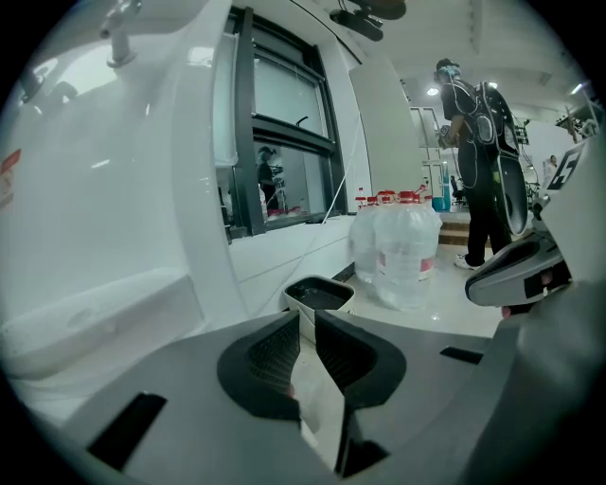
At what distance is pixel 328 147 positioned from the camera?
3.729ft

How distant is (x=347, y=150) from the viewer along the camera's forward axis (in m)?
1.141

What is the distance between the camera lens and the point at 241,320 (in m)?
0.092

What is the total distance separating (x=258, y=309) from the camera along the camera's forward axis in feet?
1.503

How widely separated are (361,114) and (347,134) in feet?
0.750

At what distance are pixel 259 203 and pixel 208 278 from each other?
2.242 ft

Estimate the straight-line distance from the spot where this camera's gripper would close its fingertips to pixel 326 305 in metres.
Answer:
0.431

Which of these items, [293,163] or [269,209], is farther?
[293,163]

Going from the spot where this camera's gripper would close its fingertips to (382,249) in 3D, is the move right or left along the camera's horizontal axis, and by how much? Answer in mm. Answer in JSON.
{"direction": "right", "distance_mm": 334}

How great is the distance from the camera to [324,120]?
3.682 ft

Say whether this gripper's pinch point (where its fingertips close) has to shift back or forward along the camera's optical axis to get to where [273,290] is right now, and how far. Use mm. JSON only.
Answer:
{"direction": "forward", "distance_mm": 389}

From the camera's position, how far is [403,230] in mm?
486

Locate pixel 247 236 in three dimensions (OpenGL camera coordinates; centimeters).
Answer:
(-28.9, 2.5, -70.8)

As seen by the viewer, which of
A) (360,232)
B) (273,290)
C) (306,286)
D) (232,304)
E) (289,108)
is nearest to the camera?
(232,304)

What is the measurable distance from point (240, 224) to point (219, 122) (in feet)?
1.946

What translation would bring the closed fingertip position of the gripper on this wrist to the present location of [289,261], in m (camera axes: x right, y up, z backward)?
(-0.064, -0.027, -0.434)

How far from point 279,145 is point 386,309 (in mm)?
1213

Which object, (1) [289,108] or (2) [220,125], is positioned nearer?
(2) [220,125]

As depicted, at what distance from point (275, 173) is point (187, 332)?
1082 millimetres

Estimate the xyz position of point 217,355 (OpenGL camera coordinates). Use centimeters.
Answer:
(-3.9, -5.2, -4.9)

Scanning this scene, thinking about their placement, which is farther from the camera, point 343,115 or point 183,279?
point 343,115

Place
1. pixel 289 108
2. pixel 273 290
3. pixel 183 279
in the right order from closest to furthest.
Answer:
1. pixel 183 279
2. pixel 273 290
3. pixel 289 108

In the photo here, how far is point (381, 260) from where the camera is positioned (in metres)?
0.592

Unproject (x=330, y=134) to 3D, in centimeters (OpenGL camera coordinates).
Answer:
(25.4, 99.5, -114.5)

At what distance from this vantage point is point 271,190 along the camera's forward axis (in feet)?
3.116

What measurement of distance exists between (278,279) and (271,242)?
142 mm

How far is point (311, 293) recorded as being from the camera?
578mm
